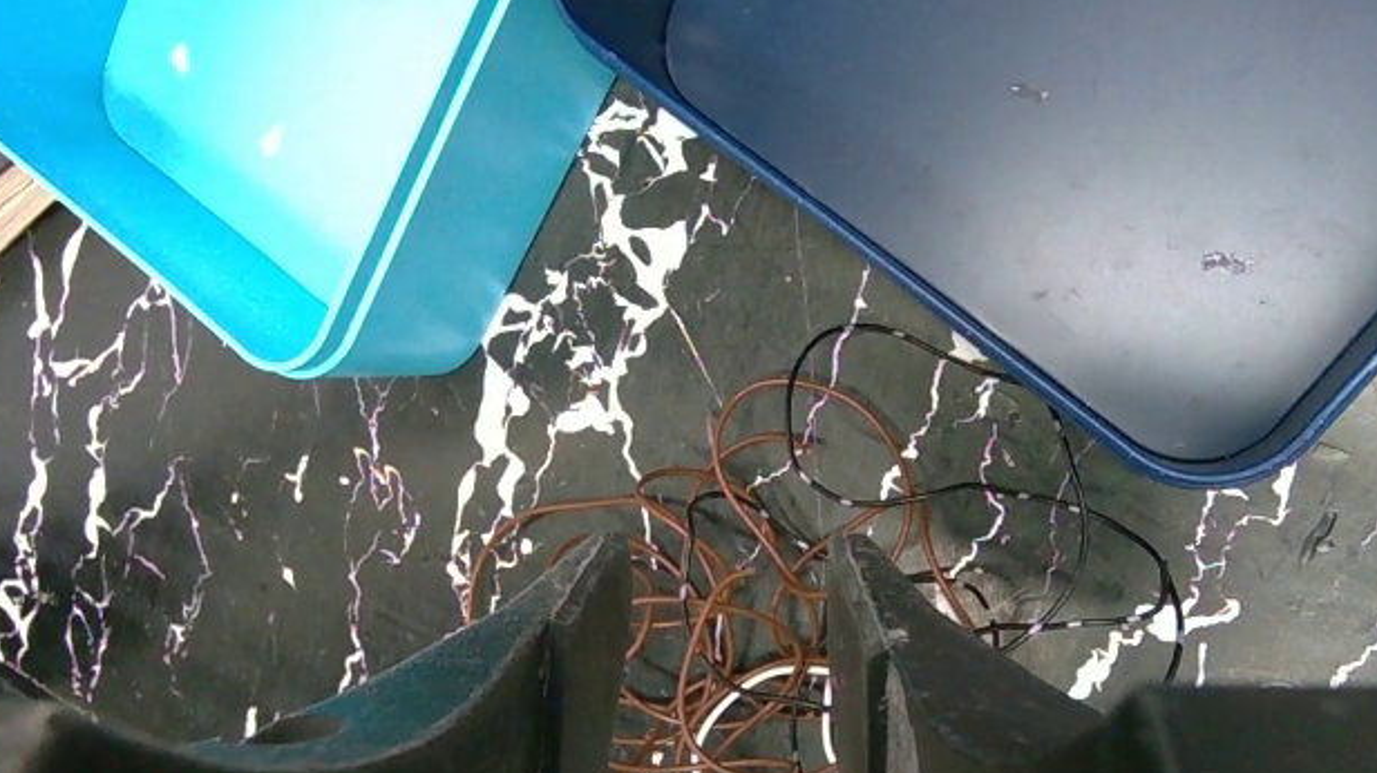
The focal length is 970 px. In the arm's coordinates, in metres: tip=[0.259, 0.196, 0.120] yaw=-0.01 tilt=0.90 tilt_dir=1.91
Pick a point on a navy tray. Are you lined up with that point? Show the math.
Navy tray: at (1176, 121)
Going straight down, the gripper lands at: (899, 490)
Offset right in the picture ≈ 0.064 m
Offset up in the picture ≈ 0.085 m
Picture right, in the arm's axes = (cos(yaw), sin(yaw)) = (cos(-0.01), sin(-0.01)) = (1.000, -0.010)
Picture up, in the arm's axes = (-sin(yaw), cos(yaw)) = (0.010, 1.000)
Move = offset right × picture right + offset up × picture up = 0.064 × (1.000, -0.010) + 0.085 × (0.010, 1.000) = (0.065, 0.084) m
New position = tip + move = (0.259, 0.196) + (0.065, 0.084) = (0.324, 0.280) m
Distance to move = √(0.065² + 0.084²) = 0.106 m
Lined up (within 0.02 m)? 0.106 ≥ 0.02, so no
